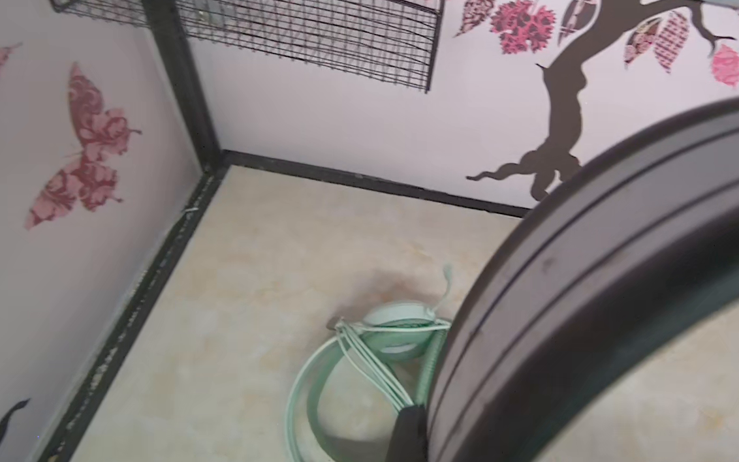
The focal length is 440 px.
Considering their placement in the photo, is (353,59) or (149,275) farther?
(149,275)

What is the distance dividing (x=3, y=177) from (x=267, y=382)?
34.4 cm

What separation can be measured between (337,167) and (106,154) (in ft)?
1.13

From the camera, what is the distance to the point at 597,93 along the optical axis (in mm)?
587

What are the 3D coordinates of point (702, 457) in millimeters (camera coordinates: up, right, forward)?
(-274, 435, 543)

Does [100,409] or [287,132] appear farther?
[287,132]

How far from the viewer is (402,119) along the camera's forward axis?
69.6 centimetres

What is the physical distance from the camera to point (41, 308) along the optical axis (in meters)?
0.57

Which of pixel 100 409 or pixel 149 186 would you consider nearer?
pixel 100 409

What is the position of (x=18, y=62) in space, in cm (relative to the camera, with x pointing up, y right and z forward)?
(15.4, -33.2, 46.0)

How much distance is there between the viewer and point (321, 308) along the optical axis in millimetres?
653

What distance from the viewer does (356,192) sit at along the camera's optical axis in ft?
2.51

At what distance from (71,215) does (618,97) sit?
0.73 meters

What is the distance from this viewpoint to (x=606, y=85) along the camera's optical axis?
574 millimetres

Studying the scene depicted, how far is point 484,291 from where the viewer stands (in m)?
0.08

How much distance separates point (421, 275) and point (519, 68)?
1.062 feet

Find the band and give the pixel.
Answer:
[612,284]

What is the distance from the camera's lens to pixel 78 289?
61.6 cm
